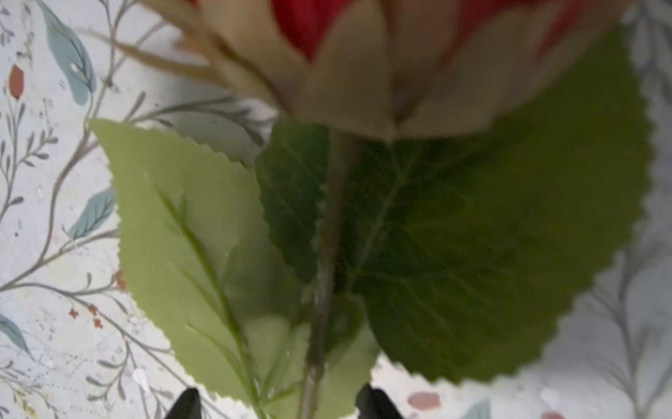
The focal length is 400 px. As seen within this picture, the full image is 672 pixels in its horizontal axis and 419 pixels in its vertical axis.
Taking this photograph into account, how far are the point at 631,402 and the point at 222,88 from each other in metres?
0.121

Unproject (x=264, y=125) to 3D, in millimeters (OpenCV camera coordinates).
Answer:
(-19, -21, 101)

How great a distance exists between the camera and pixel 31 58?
10.9 cm

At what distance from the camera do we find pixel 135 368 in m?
0.135

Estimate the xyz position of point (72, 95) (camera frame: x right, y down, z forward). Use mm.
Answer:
(-80, -33, 109)

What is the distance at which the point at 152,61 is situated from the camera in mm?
102

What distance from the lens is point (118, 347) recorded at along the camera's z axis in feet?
0.441

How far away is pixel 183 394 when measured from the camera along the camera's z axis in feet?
0.287

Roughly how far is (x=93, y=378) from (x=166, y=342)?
0.133 ft

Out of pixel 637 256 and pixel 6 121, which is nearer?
pixel 637 256

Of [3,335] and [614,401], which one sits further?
[3,335]

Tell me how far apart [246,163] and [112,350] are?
87mm

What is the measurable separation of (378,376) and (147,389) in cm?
8.3

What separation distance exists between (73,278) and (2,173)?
43mm

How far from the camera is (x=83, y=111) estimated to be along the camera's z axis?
11.0 cm

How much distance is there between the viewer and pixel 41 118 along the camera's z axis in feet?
0.374

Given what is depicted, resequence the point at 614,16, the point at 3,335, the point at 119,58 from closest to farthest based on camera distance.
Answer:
1. the point at 614,16
2. the point at 119,58
3. the point at 3,335

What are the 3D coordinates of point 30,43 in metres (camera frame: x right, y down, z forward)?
(-0.094, -0.048, 0.107)

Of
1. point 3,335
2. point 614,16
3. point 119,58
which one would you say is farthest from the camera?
point 3,335

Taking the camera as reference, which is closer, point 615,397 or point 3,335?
point 615,397

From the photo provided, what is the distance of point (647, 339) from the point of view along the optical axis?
0.099m

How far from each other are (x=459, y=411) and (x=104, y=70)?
0.133m

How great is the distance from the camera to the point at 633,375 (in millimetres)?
102
